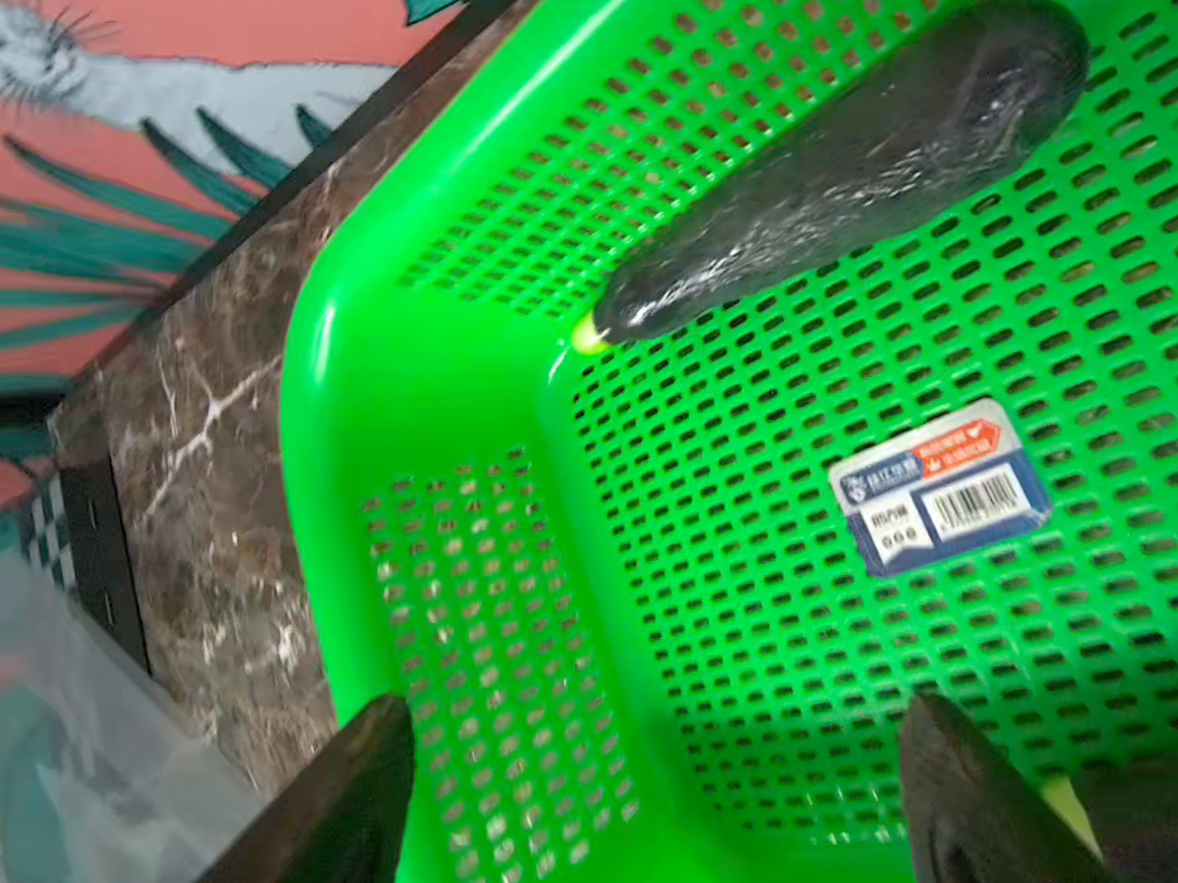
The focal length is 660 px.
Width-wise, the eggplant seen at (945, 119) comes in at 37 millimeters.
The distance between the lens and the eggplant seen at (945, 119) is 160 millimeters.
